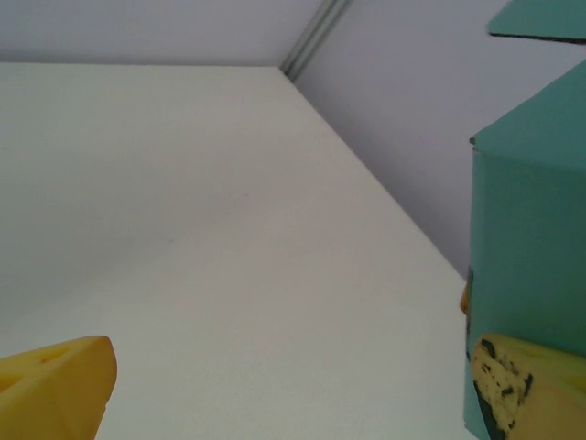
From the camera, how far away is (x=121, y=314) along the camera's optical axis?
281 millimetres

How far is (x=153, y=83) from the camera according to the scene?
1.556 feet

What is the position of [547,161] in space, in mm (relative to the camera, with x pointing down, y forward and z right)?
(-12, 75, 54)

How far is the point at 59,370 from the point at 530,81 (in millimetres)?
691

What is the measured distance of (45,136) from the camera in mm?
334

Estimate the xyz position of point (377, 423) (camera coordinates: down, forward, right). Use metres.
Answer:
(0.205, 0.360, 0.089)

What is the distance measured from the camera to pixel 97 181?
0.338 metres

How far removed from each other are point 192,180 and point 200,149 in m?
0.057

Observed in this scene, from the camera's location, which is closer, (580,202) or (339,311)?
(580,202)

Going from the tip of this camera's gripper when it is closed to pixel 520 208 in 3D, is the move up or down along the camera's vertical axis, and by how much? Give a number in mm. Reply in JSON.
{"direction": "up", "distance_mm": 37}

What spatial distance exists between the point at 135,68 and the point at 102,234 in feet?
0.889

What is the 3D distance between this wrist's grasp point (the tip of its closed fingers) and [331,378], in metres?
0.298

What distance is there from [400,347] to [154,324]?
30.3cm

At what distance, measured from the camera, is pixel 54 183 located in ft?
1.024

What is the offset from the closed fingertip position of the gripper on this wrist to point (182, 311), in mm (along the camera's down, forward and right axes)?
(45, 219, -95)

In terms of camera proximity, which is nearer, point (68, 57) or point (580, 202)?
point (580, 202)

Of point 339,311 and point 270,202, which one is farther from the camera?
point 270,202

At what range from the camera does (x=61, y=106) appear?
0.366 m

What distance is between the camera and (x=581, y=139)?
0.241 feet

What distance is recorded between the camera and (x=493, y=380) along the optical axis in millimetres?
83

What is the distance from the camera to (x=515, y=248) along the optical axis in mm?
84

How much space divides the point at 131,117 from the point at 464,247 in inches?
23.82

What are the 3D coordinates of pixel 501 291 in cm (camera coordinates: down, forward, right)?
(1.8, 8.8, 5.2)

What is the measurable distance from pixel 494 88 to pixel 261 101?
0.388 m

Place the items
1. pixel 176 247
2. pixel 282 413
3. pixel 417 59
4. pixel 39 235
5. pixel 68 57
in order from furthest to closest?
pixel 417 59, pixel 68 57, pixel 176 247, pixel 282 413, pixel 39 235

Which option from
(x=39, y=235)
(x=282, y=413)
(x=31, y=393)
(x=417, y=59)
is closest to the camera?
(x=31, y=393)

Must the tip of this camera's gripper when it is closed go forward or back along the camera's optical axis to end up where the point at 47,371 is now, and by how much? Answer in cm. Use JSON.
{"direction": "back", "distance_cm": 2.1}
